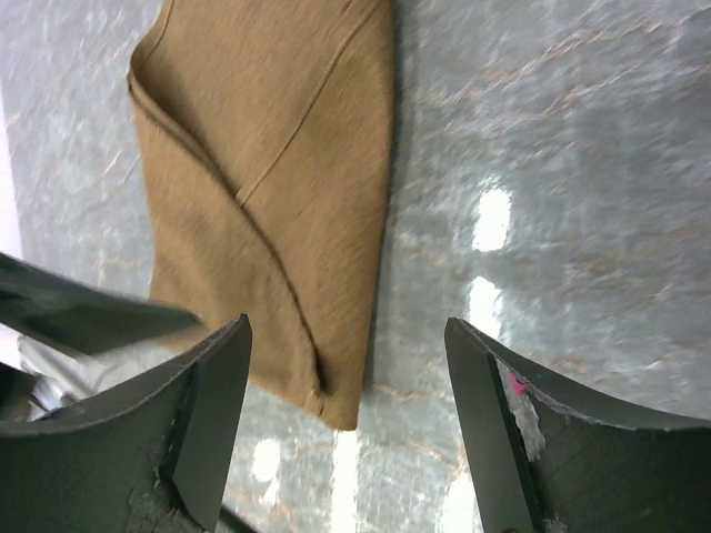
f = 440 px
At what distance from the camera does the spot at (327, 151) appear?
Options: 23.2 cm | 42.0 cm | 12.8 cm
=> 23.2 cm
The spot at (287, 492) and the spot at (586, 315): which of them is farther from the lens?
Options: the spot at (586, 315) | the spot at (287, 492)
=> the spot at (287, 492)
how far away is the spot at (474, 69) from the spot at (287, 492)
Options: 29.2 cm | 15.4 cm | 8.2 cm
=> 29.2 cm
